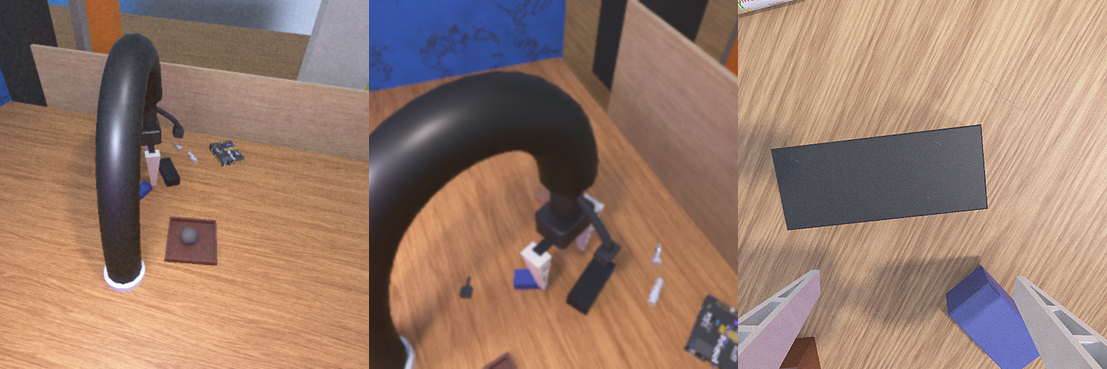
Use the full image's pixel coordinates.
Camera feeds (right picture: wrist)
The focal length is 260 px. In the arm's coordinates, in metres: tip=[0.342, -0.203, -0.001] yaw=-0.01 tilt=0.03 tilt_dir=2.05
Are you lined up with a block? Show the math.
Block: at (991, 320)
Where the gripper would land: (919, 256)
Offset right in the picture ≈ 0.043 m
Offset up in the picture ≈ -0.027 m
Picture right, in the arm's axes = (cos(yaw), sin(yaw)) = (cos(-0.01), sin(-0.01)) = (1.000, -0.010)
Picture up, in the arm's axes = (-sin(yaw), cos(yaw)) = (0.010, 1.000)
Move = offset right × picture right + offset up × picture up = 0.043 × (1.000, -0.010) + (-0.027) × (0.010, 1.000) = (0.043, -0.027) m
Goal = tip + move = (0.342, -0.203) + (0.043, -0.027) = (0.385, -0.230) m
Length of the move = √(0.043² + (-0.027)²) = 0.051 m
Lined up (within 0.02 m)? 0.051 ≥ 0.02, so no
